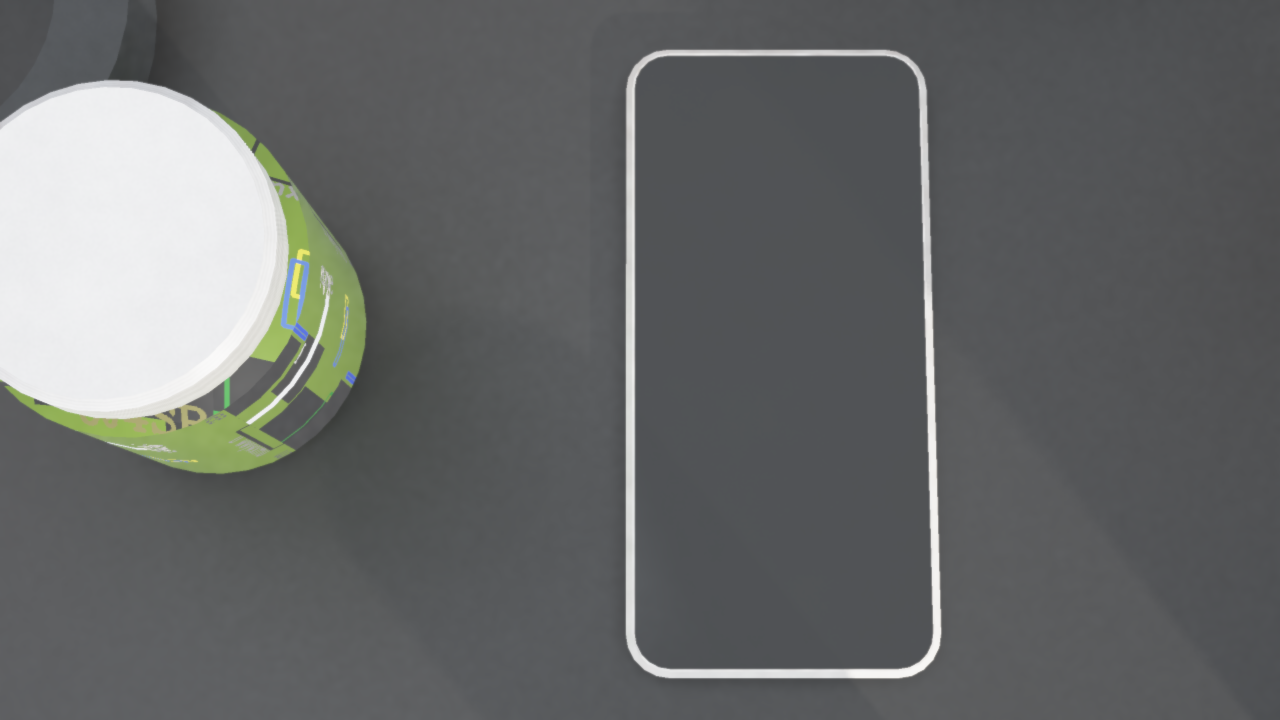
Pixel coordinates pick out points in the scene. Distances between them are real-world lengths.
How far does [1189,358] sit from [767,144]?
114 millimetres

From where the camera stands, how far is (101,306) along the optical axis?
1.084 feet

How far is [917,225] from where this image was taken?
1.398 ft

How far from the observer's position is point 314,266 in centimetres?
35.8

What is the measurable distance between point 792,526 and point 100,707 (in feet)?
0.55

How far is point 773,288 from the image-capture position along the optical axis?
1.390ft

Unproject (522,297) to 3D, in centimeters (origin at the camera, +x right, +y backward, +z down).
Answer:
(-2.9, -43.2, -1.5)

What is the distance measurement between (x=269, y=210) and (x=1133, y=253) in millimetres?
214

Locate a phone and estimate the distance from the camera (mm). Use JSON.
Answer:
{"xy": [779, 366], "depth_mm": 421}

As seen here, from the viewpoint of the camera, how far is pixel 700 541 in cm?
41.4

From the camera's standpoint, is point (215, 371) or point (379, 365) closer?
point (215, 371)

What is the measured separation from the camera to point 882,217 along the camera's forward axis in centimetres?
42.6

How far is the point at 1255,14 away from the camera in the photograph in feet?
1.45

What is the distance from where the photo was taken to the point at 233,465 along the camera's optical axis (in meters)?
0.41

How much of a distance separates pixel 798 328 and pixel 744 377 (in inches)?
0.69

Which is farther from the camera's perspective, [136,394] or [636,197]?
[636,197]

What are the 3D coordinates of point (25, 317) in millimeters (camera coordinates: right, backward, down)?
(-114, -330, -8)

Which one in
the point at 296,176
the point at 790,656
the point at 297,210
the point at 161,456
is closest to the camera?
the point at 297,210
